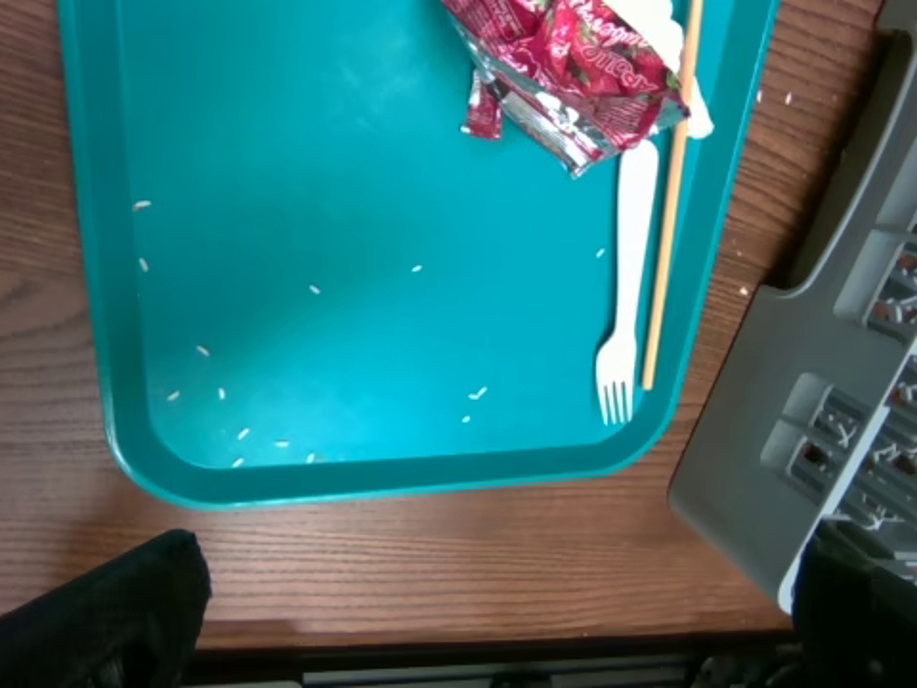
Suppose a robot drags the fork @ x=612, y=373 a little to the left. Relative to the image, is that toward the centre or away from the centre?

Toward the centre

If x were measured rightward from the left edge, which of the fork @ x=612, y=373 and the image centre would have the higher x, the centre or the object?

The object

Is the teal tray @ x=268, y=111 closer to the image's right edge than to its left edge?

No

